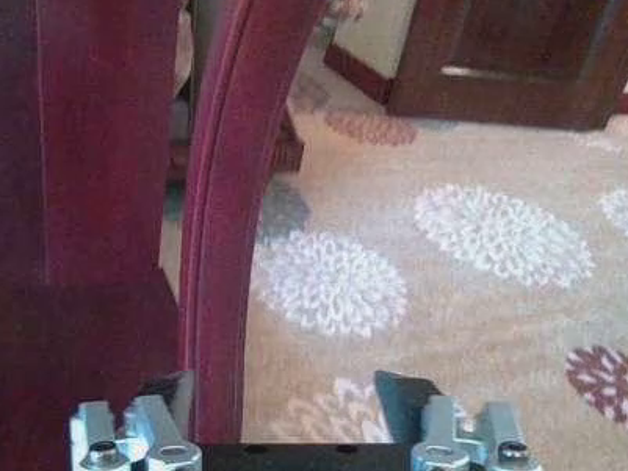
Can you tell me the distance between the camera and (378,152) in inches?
71.80

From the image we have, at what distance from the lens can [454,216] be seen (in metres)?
1.575

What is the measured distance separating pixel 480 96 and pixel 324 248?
3.553ft

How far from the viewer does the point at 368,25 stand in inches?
85.70

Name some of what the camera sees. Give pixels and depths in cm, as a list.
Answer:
- table leg (234, 183): 55.6 cm

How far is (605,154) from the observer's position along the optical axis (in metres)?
2.174

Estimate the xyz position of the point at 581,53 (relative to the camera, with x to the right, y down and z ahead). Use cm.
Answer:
(89.4, -60.9, 215.0)

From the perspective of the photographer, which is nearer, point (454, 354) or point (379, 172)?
point (454, 354)

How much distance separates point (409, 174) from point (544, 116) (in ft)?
2.588

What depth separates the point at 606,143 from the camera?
2.273m

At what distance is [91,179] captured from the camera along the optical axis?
873 millimetres

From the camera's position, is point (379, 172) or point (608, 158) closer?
point (379, 172)

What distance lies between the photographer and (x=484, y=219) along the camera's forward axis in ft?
5.239

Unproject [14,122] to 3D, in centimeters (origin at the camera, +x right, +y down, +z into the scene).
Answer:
(-39.9, -15.1, 78.7)

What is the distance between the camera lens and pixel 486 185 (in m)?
1.768

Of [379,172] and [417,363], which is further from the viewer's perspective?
[379,172]

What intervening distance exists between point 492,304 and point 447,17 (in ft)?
3.533

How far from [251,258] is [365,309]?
1.971ft
